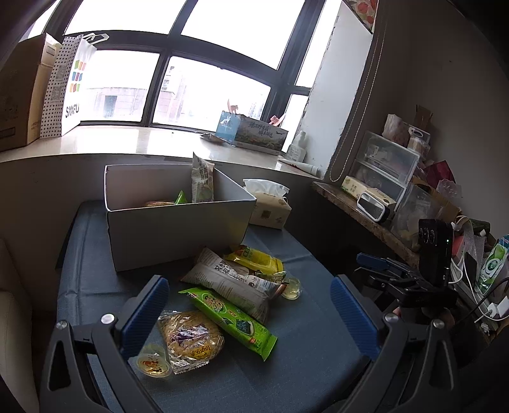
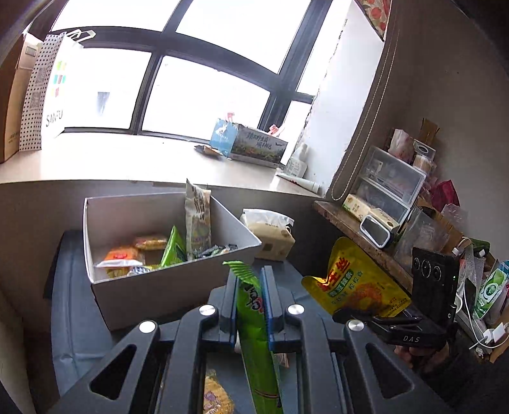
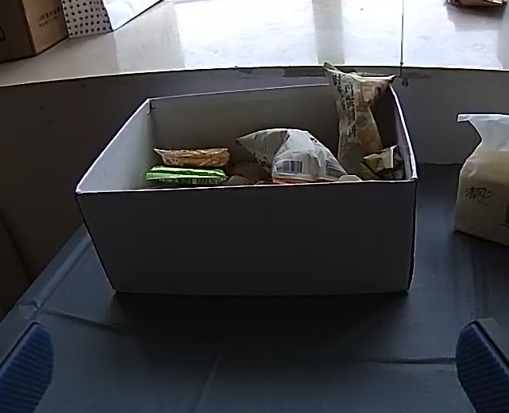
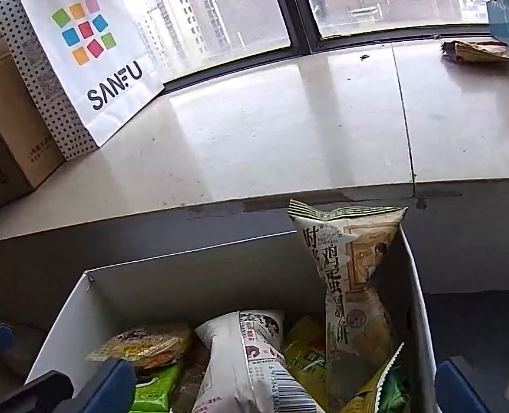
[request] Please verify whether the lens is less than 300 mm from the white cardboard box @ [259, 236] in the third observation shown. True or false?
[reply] False
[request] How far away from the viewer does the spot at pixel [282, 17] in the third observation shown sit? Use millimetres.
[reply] 775
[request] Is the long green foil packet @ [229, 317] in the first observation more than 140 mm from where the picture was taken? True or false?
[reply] True
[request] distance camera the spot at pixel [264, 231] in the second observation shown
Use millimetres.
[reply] 482
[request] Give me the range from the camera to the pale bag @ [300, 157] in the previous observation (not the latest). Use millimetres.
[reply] 424
